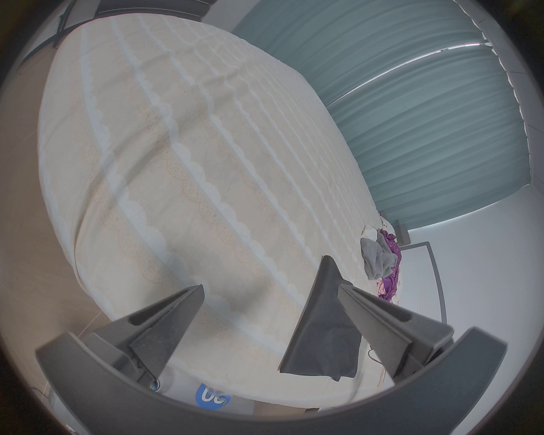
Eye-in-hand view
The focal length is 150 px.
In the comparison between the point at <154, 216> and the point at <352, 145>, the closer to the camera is the point at <154, 216>.
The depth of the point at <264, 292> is 6.6 in.
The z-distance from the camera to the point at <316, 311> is 8.0 in.
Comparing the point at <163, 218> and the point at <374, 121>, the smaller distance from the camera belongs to the point at <163, 218>.
